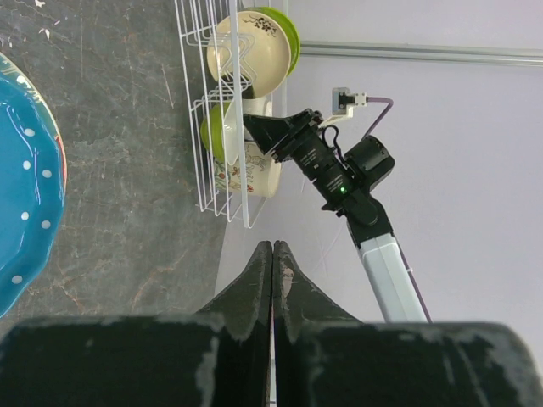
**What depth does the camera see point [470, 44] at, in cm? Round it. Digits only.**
88

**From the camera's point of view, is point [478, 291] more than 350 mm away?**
yes

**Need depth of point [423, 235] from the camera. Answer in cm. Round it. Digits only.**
83

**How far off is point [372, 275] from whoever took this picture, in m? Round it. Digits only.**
0.54

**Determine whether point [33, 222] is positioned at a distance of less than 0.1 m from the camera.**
no

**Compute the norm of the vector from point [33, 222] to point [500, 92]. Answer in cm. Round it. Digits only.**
96

